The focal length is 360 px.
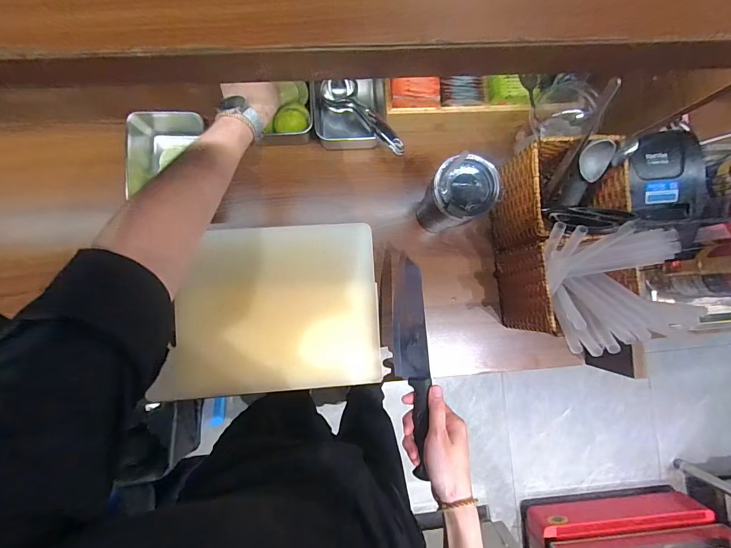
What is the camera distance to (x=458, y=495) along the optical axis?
37.2 centimetres

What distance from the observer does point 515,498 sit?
130.2 centimetres

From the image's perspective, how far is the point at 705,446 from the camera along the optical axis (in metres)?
1.366

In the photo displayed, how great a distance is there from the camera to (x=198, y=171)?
1.053ft

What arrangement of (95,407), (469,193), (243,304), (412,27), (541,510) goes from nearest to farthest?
(95,407) < (469,193) < (243,304) < (412,27) < (541,510)

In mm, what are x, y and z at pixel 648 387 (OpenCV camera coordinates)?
(1059, 425, 1341)

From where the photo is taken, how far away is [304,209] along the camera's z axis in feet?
1.952

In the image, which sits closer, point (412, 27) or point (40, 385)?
point (40, 385)

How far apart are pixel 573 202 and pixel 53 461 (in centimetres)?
57.8

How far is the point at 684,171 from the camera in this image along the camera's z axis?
1.692 feet

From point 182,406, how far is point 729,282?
1118 mm

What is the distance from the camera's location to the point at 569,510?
1298 millimetres

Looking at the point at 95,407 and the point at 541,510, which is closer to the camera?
the point at 95,407

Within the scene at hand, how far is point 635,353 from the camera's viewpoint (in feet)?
1.562

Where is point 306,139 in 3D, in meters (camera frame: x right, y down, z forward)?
(-0.092, -0.208, 0.555)

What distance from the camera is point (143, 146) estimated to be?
0.524 meters

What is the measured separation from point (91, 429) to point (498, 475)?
56.97 inches

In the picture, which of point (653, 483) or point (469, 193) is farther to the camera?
point (653, 483)

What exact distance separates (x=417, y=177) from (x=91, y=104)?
1.837 feet

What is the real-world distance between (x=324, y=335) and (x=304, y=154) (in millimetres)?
287

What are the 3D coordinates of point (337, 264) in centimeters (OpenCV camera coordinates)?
(-4.3, -1.5, 55.8)

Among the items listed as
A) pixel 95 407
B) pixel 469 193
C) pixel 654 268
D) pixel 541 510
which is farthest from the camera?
pixel 541 510

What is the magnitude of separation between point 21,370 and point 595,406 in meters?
1.632
